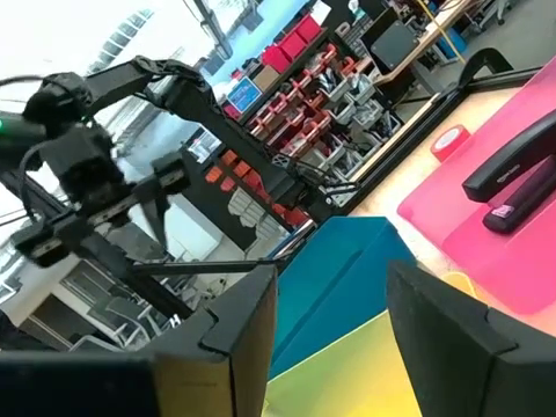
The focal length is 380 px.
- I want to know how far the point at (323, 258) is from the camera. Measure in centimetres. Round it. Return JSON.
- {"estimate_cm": 60}
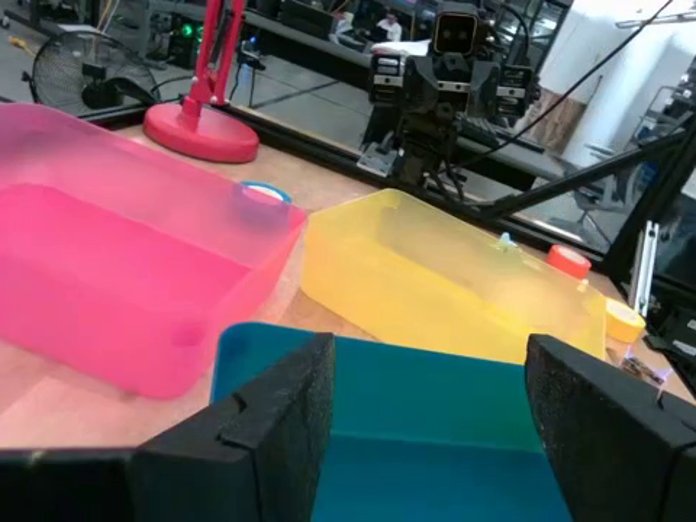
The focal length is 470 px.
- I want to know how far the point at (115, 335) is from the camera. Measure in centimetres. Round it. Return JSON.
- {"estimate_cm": 25}
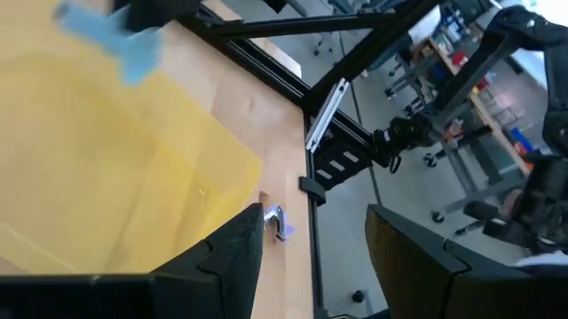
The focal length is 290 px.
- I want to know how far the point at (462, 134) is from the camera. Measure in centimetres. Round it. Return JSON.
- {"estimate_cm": 383}
